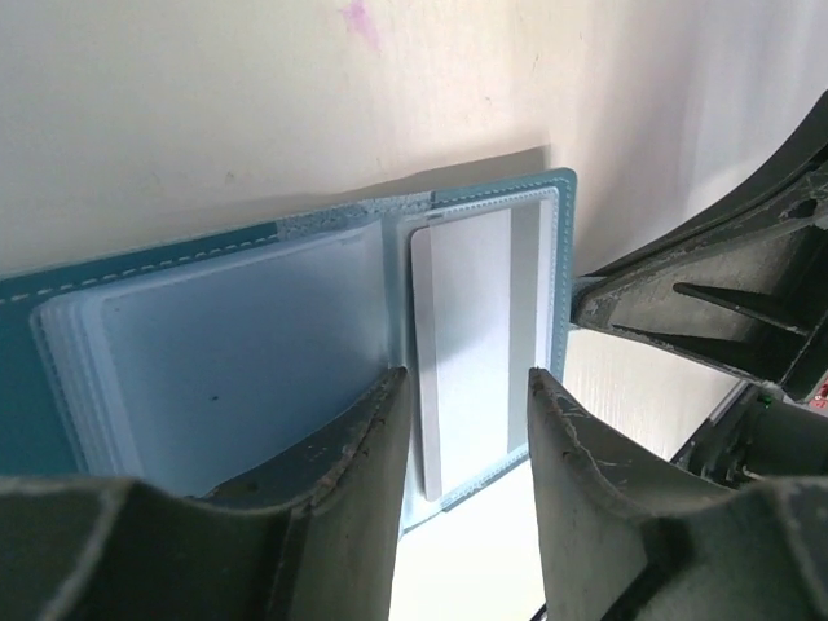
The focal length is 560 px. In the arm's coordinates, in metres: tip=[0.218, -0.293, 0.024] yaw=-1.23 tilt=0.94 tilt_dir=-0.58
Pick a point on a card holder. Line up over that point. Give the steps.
Card holder: at (155, 362)
Where the gripper would land: (435, 365)
Offset right in the image ~ -0.068 m
Offset up in the image ~ 0.025 m
Image right, in the arm's axes = (cos(yaw), sin(yaw)) = (cos(-1.23), sin(-1.23)) = (0.334, -0.942)
Image up, in the arm's axes = (-sin(yaw), cos(yaw)) = (0.942, 0.334)
Move = offset right * image right + offset up * image up = -0.068 * (0.334, -0.942) + 0.025 * (0.942, 0.334) = (0.001, 0.072) m
New position = tip + move = (0.218, -0.293) + (0.001, 0.072) = (0.219, -0.221) m
Length of the move = sqrt(0.001**2 + 0.072**2) = 0.072 m
Lined up to begin with (within 0.02 m)? 0.072 >= 0.02, so no
